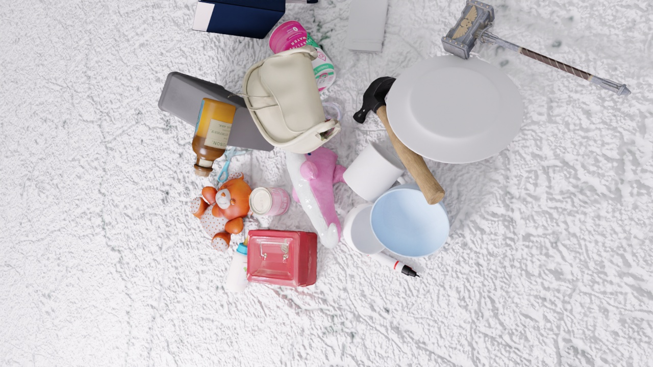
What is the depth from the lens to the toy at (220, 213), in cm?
114.7
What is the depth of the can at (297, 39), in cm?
105.1
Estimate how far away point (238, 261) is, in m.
1.115
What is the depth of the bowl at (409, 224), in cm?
90.7
